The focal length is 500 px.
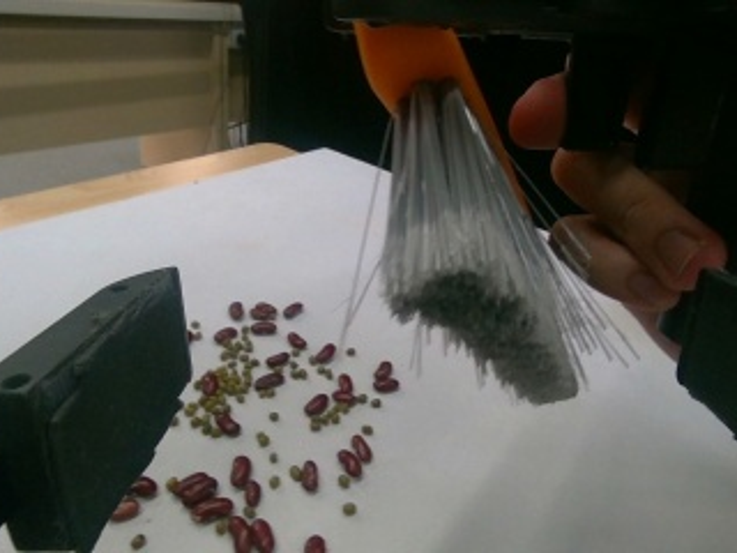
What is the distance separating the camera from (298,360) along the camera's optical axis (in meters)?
0.300

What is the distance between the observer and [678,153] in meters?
0.119

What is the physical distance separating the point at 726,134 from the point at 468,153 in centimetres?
7.3

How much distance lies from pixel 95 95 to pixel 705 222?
5.535 ft

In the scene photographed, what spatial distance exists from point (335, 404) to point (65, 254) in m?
0.239

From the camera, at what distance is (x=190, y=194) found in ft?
1.577

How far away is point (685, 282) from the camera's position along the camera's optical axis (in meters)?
0.130

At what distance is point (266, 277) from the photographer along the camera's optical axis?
0.373 metres

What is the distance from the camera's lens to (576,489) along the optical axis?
24.1 centimetres

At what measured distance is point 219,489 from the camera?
221 millimetres

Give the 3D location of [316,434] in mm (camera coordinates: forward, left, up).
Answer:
(254, 26, -80)

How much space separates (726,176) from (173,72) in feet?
5.789

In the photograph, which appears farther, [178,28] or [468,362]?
[178,28]

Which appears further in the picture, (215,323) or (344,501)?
(215,323)

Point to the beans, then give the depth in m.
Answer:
[272,392], 0.272 m

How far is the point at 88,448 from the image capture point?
0.063 meters

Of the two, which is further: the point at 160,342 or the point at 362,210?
the point at 362,210

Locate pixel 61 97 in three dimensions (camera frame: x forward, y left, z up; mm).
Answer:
(1409, 860, 500)
